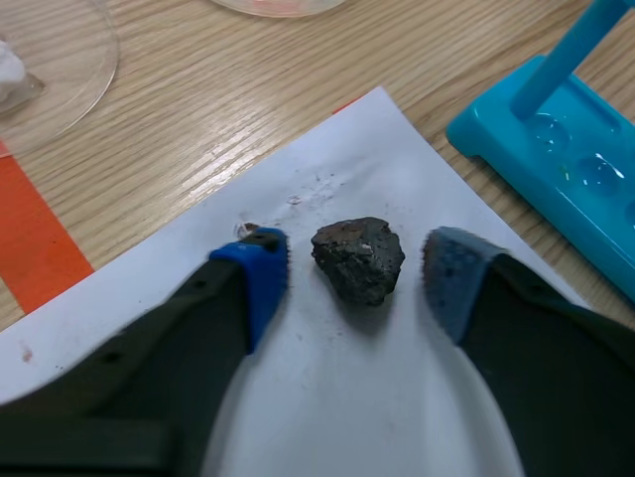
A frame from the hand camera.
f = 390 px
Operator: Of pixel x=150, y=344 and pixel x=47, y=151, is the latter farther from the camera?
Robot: Yes.
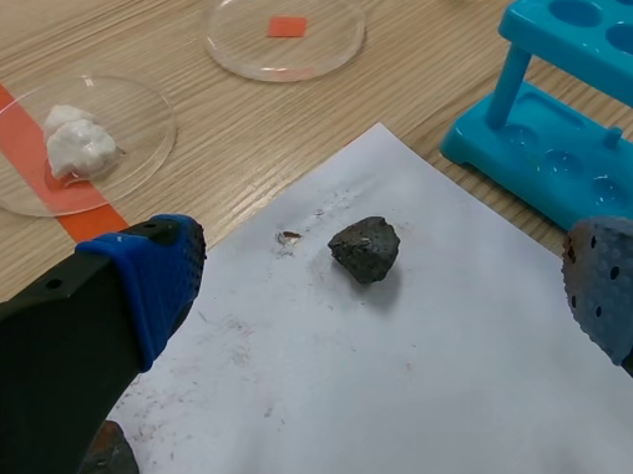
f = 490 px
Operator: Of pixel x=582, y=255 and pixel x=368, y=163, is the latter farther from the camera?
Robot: Yes.
